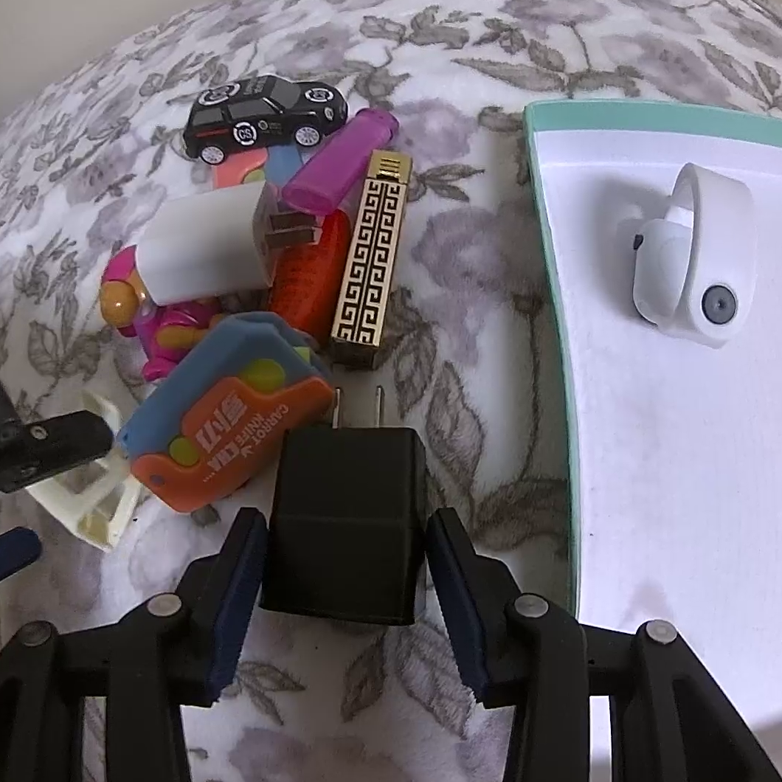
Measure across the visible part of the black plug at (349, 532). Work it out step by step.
Real size: about 5.0 cm
Edge pixels: (340, 619), (362, 429)
Size in pixels = sqrt((362 - 340)^2 + (619 - 429)^2) = 191 px
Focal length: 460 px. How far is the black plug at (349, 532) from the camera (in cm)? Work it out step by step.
Distance from the camera = focal length * real size / size in pixels = 460 * 5.0 / 191 = 12.0 cm
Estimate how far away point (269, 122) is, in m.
0.16
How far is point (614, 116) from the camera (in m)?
0.12
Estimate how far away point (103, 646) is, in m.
0.07
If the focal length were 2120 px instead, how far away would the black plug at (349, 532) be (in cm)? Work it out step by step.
Distance from the camera = focal length * real size / size in pixels = 2120 * 5.0 / 191 = 55.5 cm
